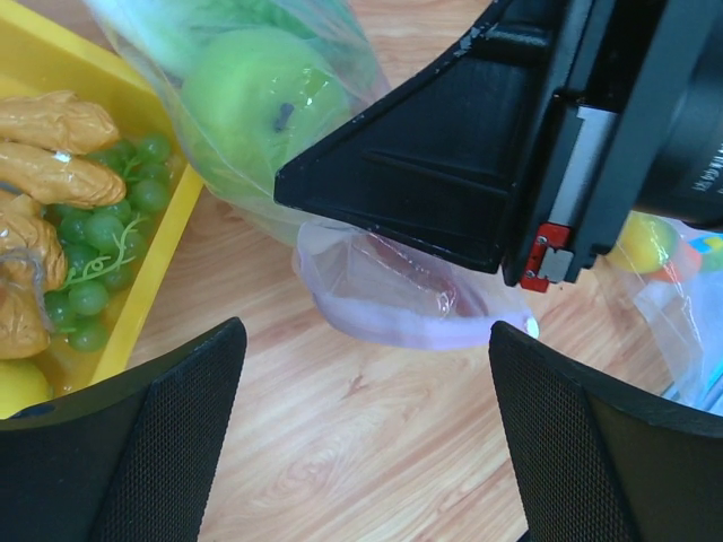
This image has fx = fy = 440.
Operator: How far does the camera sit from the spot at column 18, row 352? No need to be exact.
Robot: 8 inches.
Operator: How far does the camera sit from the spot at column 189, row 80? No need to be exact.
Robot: 7 inches.
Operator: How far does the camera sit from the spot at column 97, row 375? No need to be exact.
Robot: 8 inches.
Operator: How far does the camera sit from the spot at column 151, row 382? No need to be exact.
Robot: 4 inches.
